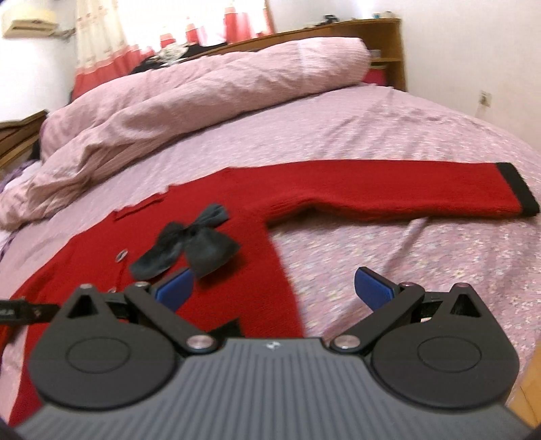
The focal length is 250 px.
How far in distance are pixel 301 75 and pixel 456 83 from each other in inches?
51.10

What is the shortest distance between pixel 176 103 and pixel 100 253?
497 mm

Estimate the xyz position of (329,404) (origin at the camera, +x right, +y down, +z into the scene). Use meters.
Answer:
(0.011, 0.037, 0.037)

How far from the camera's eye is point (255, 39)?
1.996m

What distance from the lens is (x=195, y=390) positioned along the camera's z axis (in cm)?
3.9

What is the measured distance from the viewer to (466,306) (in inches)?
2.68

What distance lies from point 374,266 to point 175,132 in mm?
682

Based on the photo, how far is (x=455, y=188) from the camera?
254 mm

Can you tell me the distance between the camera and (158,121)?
66.3 centimetres

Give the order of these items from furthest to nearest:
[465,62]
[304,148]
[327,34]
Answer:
[327,34], [465,62], [304,148]

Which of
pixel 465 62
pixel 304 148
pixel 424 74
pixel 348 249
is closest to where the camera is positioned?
pixel 348 249

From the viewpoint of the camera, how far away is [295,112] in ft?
2.128

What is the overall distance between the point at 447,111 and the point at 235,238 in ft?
1.714

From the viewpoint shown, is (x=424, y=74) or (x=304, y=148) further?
(x=424, y=74)

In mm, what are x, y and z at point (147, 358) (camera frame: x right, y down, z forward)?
(-30, 35, 46)

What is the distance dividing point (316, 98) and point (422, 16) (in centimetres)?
145.5

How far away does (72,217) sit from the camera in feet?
1.742

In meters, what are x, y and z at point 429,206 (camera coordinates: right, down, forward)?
(0.171, -0.003, 0.240)

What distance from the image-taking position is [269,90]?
0.706 metres

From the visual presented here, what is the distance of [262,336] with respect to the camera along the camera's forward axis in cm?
19.1

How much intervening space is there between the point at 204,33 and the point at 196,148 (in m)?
2.298

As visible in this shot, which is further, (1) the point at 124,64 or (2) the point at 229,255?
(1) the point at 124,64

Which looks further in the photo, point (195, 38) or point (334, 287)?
point (195, 38)
